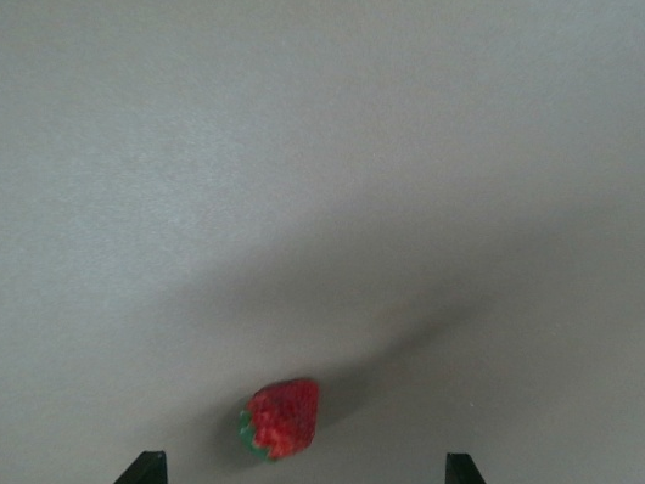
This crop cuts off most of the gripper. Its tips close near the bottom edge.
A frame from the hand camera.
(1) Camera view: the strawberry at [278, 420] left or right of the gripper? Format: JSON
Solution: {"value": "left"}
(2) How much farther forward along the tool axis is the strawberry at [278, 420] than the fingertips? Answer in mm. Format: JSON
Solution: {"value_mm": 30}
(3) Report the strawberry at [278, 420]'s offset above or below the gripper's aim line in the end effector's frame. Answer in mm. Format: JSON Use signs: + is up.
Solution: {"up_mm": 4}
